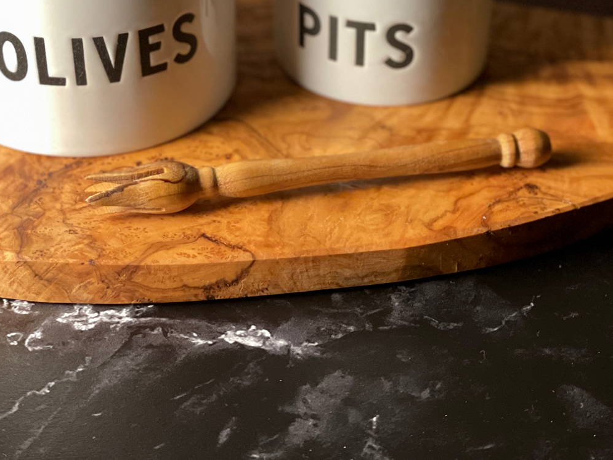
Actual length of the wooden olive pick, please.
5.9 inches
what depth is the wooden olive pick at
21.7 inches
